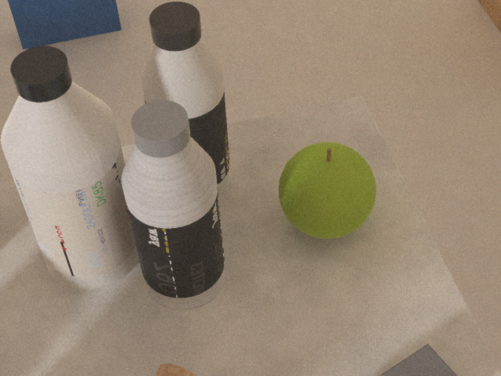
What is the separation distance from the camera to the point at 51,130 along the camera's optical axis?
0.464 m

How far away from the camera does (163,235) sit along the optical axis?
487 millimetres

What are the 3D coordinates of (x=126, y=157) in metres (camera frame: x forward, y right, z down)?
(0.633, -0.091, -0.022)

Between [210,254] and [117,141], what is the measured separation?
8.7 centimetres

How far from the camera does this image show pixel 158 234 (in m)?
0.487

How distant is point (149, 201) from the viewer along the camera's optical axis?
0.469m

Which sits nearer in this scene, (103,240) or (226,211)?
(103,240)

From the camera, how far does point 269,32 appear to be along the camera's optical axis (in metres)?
1.933

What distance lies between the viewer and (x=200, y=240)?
1.635ft

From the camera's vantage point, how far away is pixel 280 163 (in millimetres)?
625

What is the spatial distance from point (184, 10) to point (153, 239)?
0.136 meters

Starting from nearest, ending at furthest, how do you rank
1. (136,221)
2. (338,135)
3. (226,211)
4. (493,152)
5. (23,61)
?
(23,61) → (136,221) → (226,211) → (338,135) → (493,152)

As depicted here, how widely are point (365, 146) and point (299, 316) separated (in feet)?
0.501

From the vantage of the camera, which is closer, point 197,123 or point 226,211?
point 197,123

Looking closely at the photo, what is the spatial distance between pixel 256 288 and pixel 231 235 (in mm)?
46

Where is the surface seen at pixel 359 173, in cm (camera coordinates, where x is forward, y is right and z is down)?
(54.6, 6.9, -0.9)

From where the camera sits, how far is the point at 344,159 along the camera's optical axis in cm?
54.8
